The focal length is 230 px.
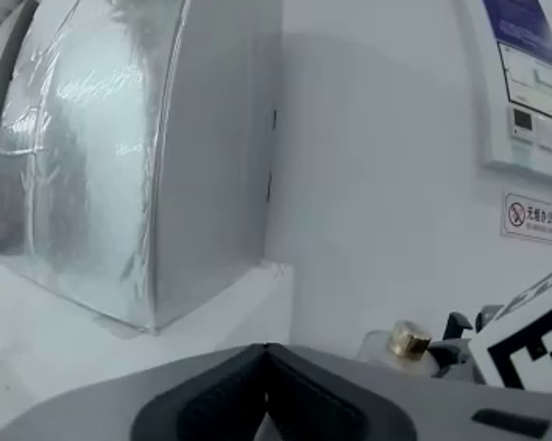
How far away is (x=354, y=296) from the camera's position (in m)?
0.540

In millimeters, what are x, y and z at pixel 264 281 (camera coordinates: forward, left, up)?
(385, 19, -102)

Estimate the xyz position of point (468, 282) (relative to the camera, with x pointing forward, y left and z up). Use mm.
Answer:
(500, -493, -153)

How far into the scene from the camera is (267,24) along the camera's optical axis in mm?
384

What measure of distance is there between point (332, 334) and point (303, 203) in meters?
0.334

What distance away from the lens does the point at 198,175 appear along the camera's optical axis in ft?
0.732

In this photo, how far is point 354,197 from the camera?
54.4 cm

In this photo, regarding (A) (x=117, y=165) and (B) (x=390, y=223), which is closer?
(A) (x=117, y=165)

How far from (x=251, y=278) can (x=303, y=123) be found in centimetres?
39.7

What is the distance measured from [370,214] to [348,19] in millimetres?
563

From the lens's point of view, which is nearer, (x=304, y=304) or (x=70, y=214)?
(x=70, y=214)

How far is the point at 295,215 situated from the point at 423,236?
315 millimetres

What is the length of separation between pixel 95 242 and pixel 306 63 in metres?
0.638

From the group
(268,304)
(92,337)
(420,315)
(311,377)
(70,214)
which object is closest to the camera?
(311,377)

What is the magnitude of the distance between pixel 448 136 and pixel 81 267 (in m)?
0.752

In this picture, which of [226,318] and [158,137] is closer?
[158,137]

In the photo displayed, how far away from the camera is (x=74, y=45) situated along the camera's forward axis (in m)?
0.195

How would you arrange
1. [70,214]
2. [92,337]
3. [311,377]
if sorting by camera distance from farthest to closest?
1. [70,214]
2. [92,337]
3. [311,377]

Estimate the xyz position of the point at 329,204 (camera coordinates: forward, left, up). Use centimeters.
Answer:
(55.1, -12.7, 3.7)

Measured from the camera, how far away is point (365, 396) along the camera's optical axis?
60 mm

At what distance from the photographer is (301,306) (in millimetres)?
555

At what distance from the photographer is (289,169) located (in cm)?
56.6

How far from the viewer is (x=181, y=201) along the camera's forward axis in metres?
0.198
